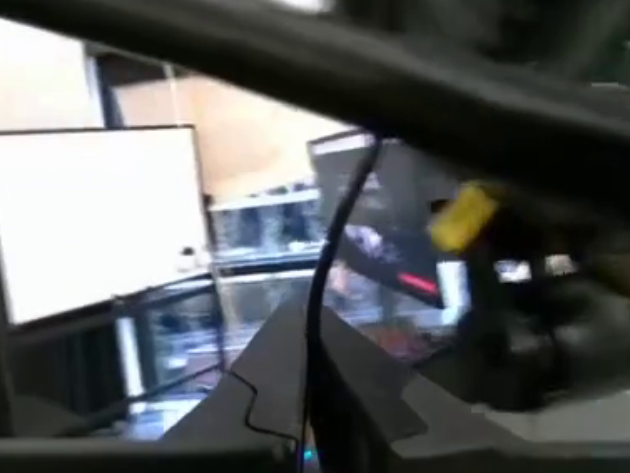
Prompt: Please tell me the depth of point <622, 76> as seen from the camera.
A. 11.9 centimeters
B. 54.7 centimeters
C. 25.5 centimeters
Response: A

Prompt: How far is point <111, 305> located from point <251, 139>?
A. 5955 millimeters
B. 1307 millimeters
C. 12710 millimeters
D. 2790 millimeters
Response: B

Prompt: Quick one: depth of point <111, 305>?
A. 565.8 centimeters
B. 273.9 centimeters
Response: B

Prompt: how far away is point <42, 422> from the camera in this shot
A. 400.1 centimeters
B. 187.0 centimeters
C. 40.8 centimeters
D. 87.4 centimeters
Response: B

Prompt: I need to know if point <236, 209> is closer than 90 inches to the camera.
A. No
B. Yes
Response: A

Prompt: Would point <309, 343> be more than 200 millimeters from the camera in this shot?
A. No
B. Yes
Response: A

